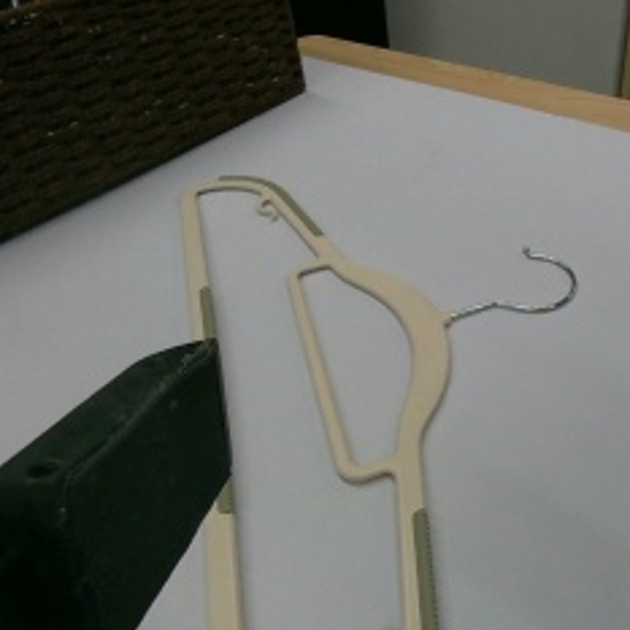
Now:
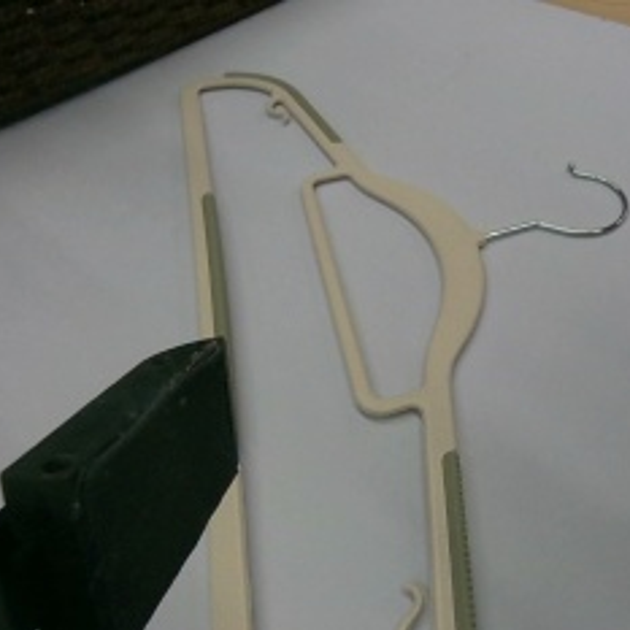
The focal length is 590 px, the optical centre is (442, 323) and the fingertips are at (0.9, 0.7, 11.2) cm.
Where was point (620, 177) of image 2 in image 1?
[570, 257]
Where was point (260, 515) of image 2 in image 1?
[253, 577]
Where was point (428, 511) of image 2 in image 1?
[401, 564]
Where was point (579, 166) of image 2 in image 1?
[533, 248]
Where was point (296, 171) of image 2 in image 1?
[283, 263]
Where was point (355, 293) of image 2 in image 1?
[336, 371]
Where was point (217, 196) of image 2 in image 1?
[213, 289]
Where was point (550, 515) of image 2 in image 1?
[510, 563]
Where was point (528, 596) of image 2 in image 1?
out of view
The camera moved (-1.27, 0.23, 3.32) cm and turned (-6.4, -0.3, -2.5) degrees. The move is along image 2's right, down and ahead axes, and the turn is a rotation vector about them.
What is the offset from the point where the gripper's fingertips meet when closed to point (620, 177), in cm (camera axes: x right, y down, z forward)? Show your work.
Same point in image 1: (570, 257)
Lens distortion: small
With the camera's turn undone = (570, 257) rotated by (6.4, 0.3, 2.5) degrees = (580, 195)
Disparity in x = 580 - 620 = -40 px
Pixels from centre = 580 - 442 = 138 px
Depth = (focal length * move right - pixels from centre * move ahead) / disparity = (590 * (-1.27) - 138 * 3.32) / (-40) = (-749.3 - 458.16) / (-40) = -1207.46 / (-40) = 30.2 cm
Right of the camera = (x - centre x) * depth / focal length = (620 - 442) * 30.2 / 590 = 9.1 cm
Down from the camera = (y - centre y) * depth / focal length = (177 - 323) * 30.2 / 590 = -7.5 cm
From the fingertips = (right, down, depth) - fingertips = (9.1, -7.5, 30.2) - (0.9, 0.7, 11.2) = (8.2, -8.2, 19.0) cm
Would closing now pinch that exact spot? no
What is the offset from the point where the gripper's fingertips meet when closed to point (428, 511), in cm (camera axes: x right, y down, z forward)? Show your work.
Same point in image 1: (401, 564)
Lens distortion: small
With the camera's turn undone = (401, 564) rotated by (6.4, 0.3, 2.5) degrees = (397, 488)
Disparity in x = 397 - 428 = -31 px
Pixels from centre = 397 - 442 = -45 px
Depth = (focal length * move right - pixels from centre * move ahead) / disparity = (590 * (-1.27) - (-45) * 3.32) / (-31) = (-749.3 - (-149.4)) / (-31) = -599.9 / (-31) = 19.4 cm
Right of the camera = (x - centre x) * depth / focal length = (428 - 442) * 19.4 / 590 = -0.5 cm
Down from the camera = (y - centre y) * depth / focal length = (511 - 323) * 19.4 / 590 = 6.2 cm
From the fingertips = (right, down, depth) - fingertips = (-0.5, 6.2, 19.4) - (0.9, 0.7, 11.2) = (-1.4, 5.5, 8.2) cm
Would closing now pinch that exact spot? no
